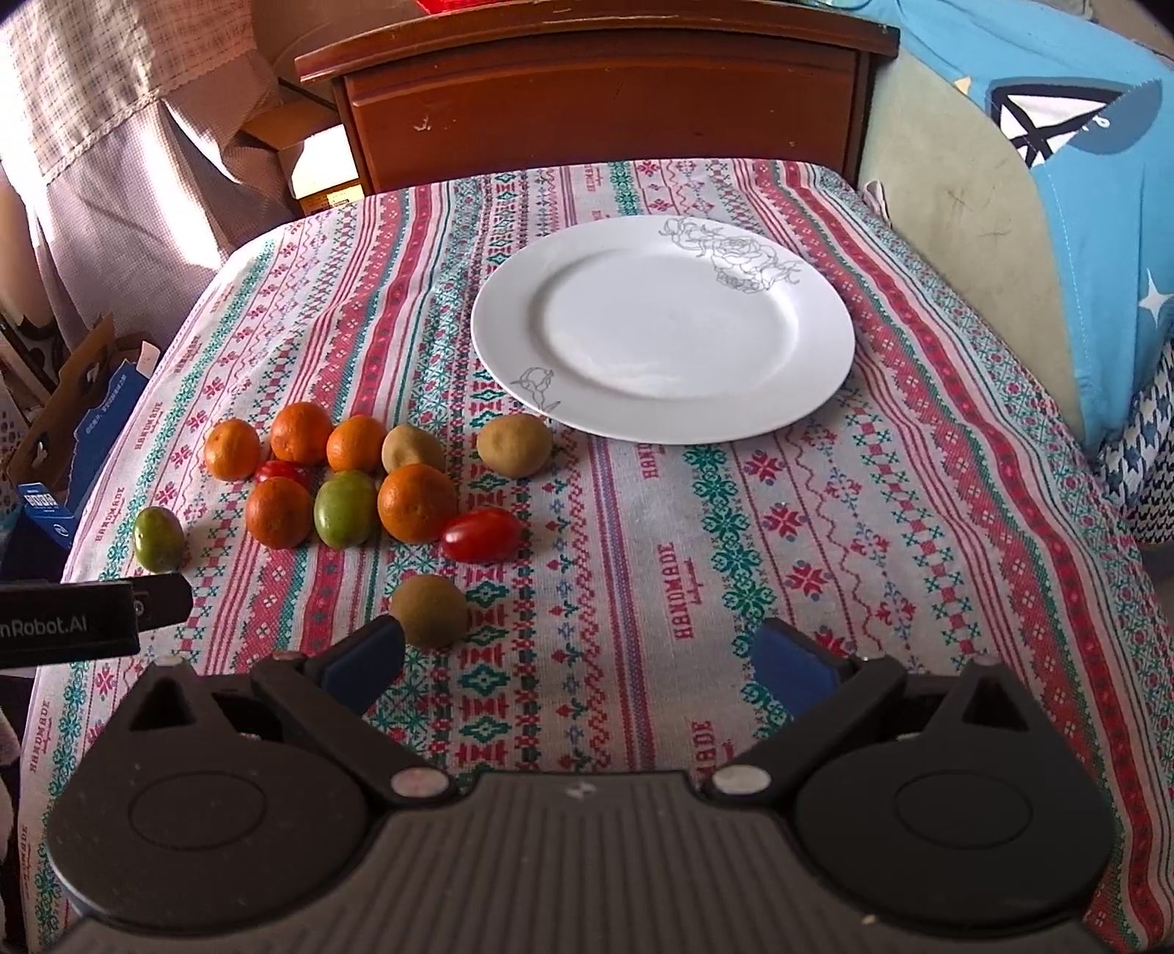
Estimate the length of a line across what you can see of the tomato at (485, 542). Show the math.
Actual size ≈ 2.1 cm
Endpoints: (485, 507), (485, 564)
Size in pixels = 564 - 507 = 57 px
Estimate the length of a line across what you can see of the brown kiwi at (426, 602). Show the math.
Actual size ≈ 2.7 cm
Endpoints: (412, 577), (451, 646)
Size in pixels = √((451 - 412)² + (646 - 577)²) = 79 px
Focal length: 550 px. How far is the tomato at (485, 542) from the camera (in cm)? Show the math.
Distance from the camera = focal length × actual size / size in pixels = 550 × 2.1 / 57 = 20.3 cm
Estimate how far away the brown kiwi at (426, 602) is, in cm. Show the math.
Distance from the camera = focal length × actual size / size in pixels = 550 × 2.7 / 79 = 18.8 cm
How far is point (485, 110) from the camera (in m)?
0.37
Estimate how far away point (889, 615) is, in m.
0.18
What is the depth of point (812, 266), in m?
0.32
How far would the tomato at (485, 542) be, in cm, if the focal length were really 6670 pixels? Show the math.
Distance from the camera = focal length × actual size / size in pixels = 6670 × 2.1 / 57 = 245.7 cm
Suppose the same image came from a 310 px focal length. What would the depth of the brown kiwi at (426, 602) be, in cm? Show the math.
Distance from the camera = focal length × actual size / size in pixels = 310 × 2.7 / 79 = 10.6 cm
